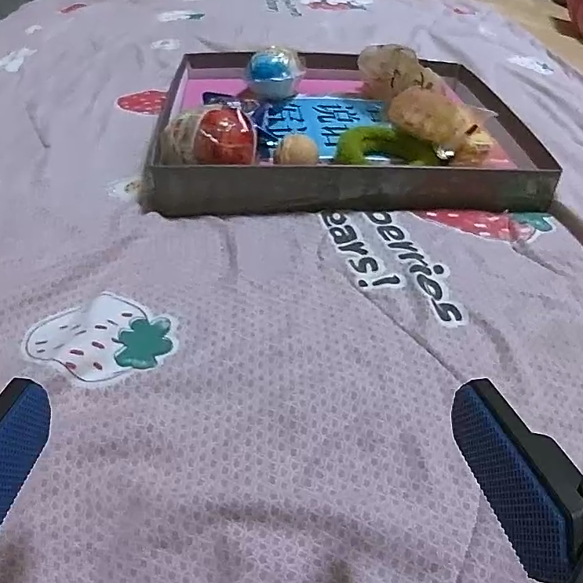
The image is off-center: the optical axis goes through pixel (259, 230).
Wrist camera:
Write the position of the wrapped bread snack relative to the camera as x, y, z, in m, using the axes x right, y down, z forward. [0.135, -0.095, 0.334]
